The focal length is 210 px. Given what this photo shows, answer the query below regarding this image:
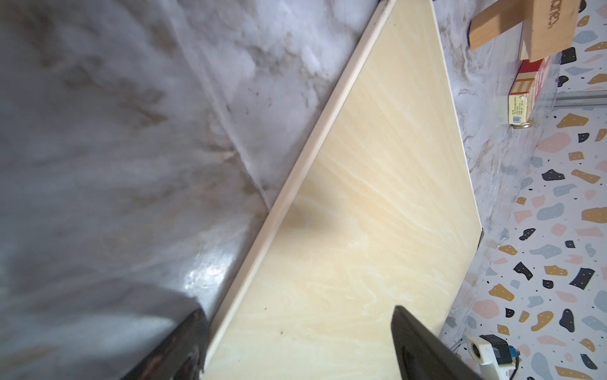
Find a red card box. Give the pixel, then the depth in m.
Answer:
(526, 95), 0.287 m

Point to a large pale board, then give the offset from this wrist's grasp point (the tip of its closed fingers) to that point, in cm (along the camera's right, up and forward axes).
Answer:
(377, 197), offset (5.7, 4.8, 6.3)

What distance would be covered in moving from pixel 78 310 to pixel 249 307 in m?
0.062

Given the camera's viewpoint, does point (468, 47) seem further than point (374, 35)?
Yes

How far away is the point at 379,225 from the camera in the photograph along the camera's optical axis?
17.1cm

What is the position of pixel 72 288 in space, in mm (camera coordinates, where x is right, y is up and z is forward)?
(-70, -27, 65)

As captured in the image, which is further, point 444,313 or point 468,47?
point 444,313

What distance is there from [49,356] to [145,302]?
0.026 m

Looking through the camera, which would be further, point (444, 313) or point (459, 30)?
point (444, 313)

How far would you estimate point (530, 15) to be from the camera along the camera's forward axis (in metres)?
0.143

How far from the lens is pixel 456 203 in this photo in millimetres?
287

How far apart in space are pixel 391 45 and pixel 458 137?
16.0 centimetres

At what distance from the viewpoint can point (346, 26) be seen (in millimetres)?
103

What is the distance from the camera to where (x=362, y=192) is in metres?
0.146

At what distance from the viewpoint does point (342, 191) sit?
13.2 cm

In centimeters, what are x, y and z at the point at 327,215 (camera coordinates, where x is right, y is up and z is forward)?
(1.6, -1.2, 12.9)

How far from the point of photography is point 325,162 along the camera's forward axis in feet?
0.380

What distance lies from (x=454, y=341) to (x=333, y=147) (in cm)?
78.1

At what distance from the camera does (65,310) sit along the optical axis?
6.5 cm
